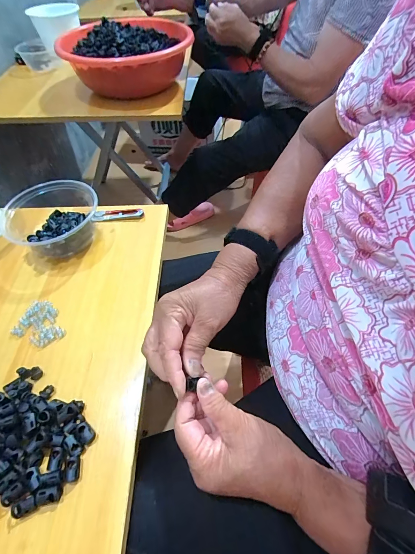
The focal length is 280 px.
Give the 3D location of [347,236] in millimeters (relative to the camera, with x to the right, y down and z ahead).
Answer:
(101, -29, 202)

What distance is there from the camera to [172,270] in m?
0.427

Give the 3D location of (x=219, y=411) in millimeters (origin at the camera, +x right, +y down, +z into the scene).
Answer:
(11, 121, 253)

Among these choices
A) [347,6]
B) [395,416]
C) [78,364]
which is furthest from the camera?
[347,6]

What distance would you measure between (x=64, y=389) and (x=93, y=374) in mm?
34

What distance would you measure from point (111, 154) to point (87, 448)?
997 millimetres

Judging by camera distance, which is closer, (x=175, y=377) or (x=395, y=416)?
(x=395, y=416)

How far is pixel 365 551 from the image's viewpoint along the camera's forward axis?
191 mm

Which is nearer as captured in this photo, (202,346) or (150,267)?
(202,346)

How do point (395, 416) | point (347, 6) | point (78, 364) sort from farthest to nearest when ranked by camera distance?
point (347, 6)
point (78, 364)
point (395, 416)

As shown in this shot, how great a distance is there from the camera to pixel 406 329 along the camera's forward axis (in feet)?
0.543

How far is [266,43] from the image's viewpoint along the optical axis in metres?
0.698

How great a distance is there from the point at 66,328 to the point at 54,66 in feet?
3.111

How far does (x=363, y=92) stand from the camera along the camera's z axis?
23.1 cm

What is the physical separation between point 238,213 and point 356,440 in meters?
1.058

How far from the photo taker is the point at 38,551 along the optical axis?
23.9 cm

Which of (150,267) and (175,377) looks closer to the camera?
(175,377)

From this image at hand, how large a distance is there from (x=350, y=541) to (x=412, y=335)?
0.157 metres

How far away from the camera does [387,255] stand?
0.174m

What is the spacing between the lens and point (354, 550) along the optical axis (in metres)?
0.194

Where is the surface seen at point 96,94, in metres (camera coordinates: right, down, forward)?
(-0.296, -0.485, 0.742)

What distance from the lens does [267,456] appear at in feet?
0.735

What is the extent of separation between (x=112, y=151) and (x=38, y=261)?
0.743 m
